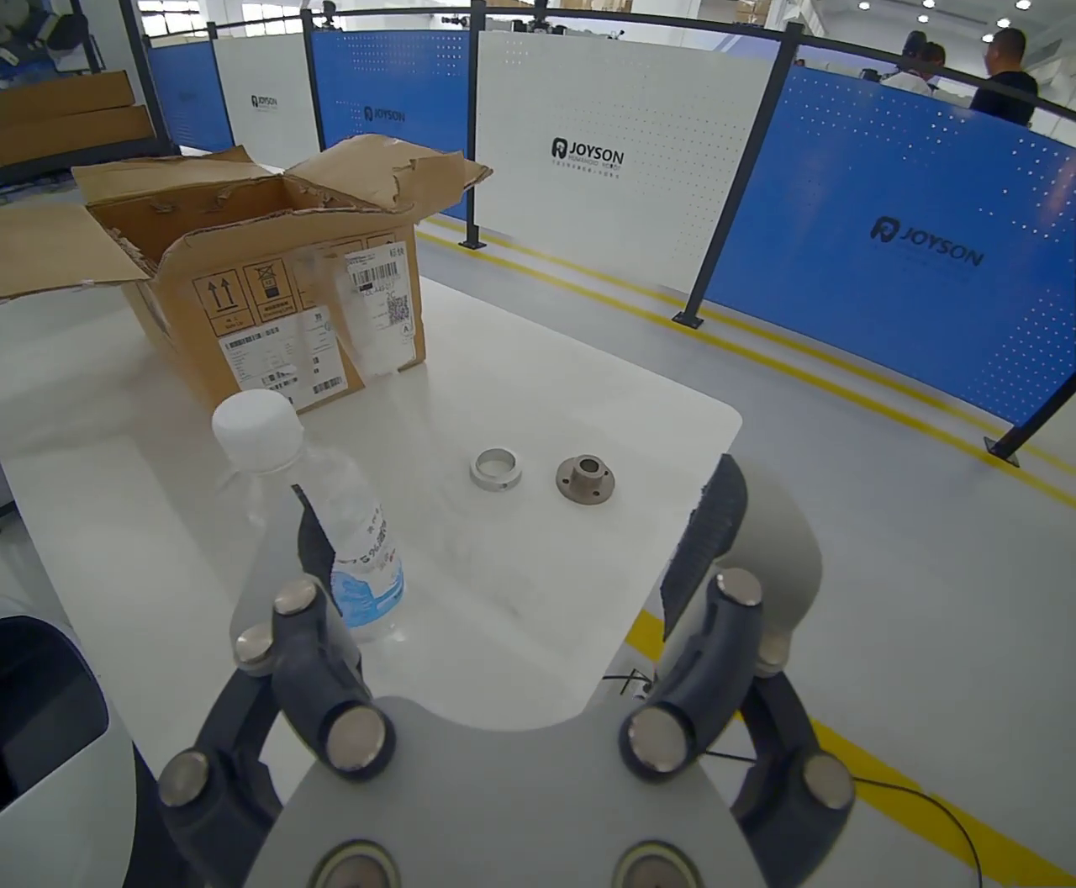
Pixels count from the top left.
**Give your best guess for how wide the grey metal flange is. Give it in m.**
0.05 m

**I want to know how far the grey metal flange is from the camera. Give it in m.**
0.36 m

